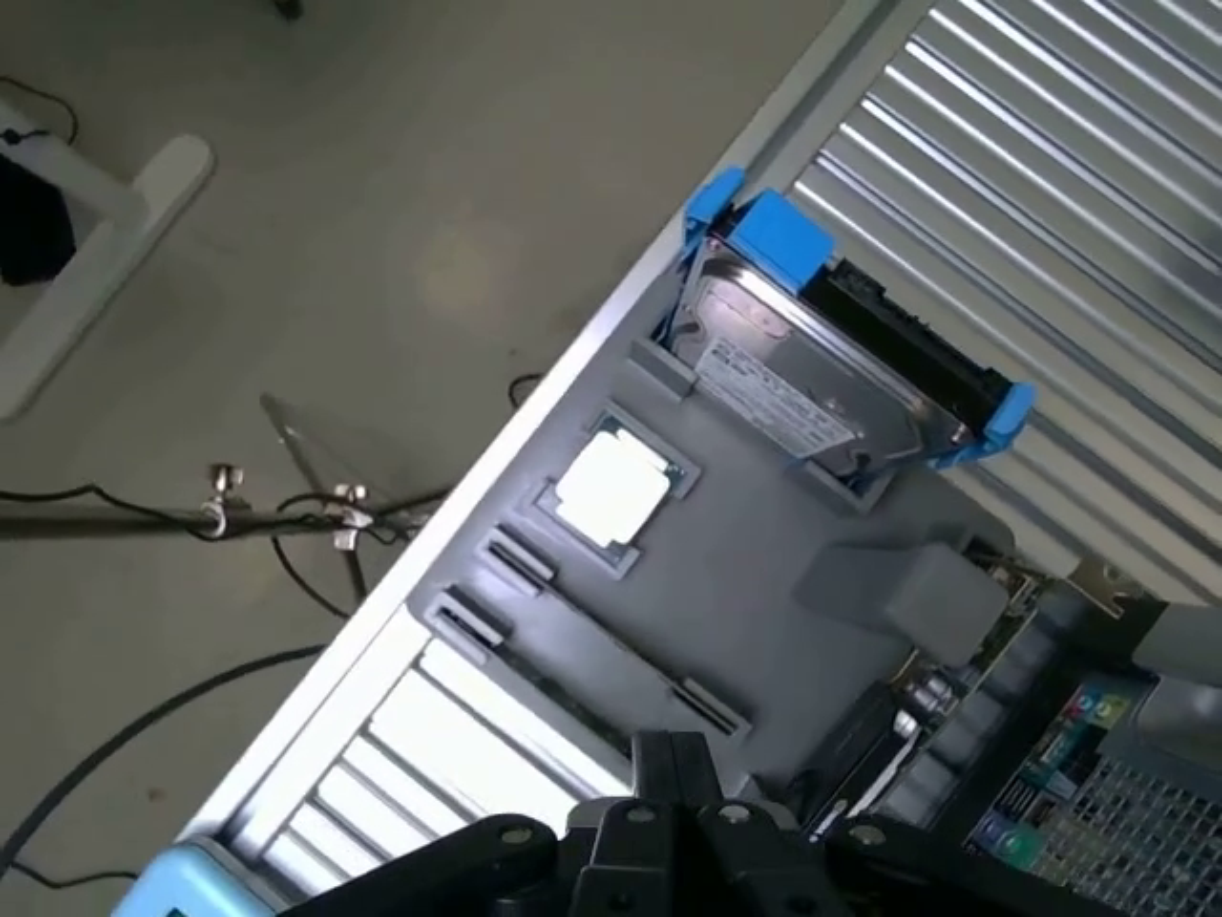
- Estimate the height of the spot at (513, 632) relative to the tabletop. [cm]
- about 0.0 centimetres
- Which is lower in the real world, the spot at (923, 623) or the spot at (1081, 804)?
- the spot at (1081, 804)
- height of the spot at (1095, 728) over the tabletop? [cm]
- about 4.0 centimetres
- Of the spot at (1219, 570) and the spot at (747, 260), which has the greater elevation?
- the spot at (747, 260)
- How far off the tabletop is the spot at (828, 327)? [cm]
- about 15.0 centimetres
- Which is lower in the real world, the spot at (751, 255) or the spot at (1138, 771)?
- the spot at (1138, 771)
